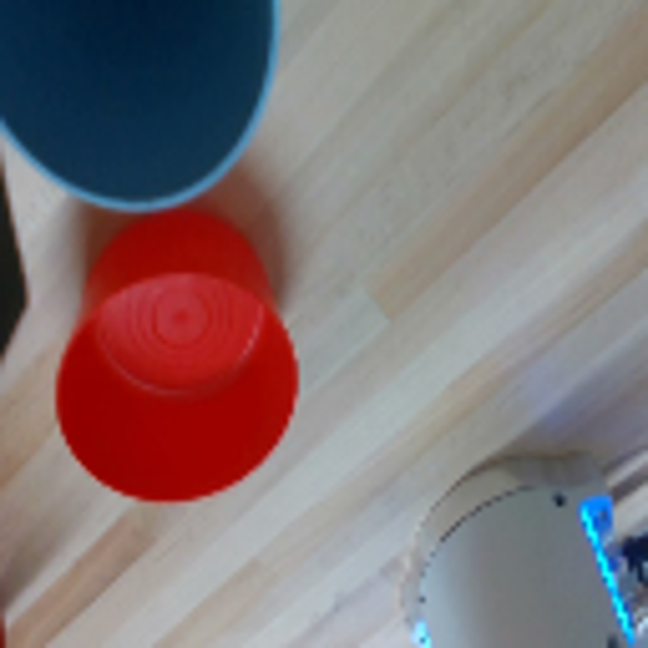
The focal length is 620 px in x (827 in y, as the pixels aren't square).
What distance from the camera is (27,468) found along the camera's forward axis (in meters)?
0.37

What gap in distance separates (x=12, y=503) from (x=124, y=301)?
0.14 m

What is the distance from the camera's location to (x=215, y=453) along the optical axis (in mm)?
345

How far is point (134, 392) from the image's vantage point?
345 millimetres

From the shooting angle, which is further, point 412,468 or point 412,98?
point 412,468

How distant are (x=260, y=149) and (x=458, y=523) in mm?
286

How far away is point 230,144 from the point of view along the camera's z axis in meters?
0.17

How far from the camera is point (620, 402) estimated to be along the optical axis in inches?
18.46

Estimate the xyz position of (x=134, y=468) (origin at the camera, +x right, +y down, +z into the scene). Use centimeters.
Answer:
(-10.1, 5.8, 33.1)

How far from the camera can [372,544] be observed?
49.5 centimetres

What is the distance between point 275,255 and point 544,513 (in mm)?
268

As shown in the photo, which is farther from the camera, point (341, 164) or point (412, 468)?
point (412, 468)

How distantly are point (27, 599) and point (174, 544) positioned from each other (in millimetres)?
103

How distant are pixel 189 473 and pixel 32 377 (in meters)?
0.09

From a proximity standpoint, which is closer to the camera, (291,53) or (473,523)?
(291,53)

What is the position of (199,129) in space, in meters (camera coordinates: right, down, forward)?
(-0.037, -0.043, 0.188)

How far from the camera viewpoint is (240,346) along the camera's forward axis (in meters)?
0.35

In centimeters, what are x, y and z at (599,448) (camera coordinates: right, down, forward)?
(21.6, 7.4, 49.6)

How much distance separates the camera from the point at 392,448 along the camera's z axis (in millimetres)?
437

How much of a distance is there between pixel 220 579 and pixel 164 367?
0.18 meters

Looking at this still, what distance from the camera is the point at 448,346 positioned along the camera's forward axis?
0.40 meters
